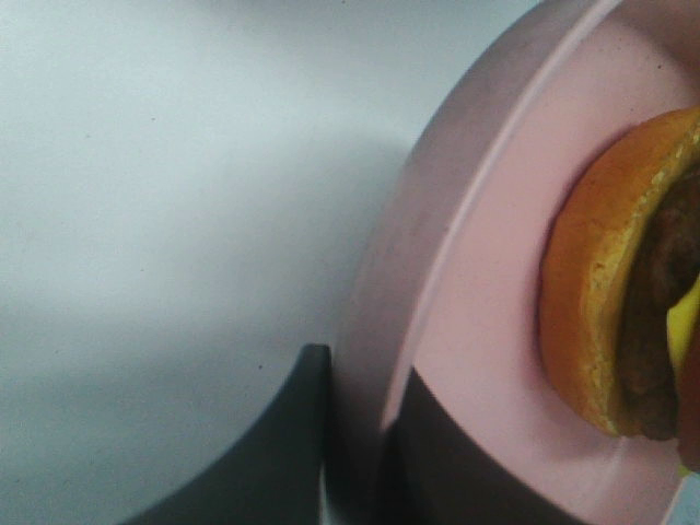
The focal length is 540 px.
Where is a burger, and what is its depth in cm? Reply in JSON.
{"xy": [618, 330], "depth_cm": 13.8}
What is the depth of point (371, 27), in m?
0.263
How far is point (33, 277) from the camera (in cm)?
18.8
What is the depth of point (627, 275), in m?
0.136
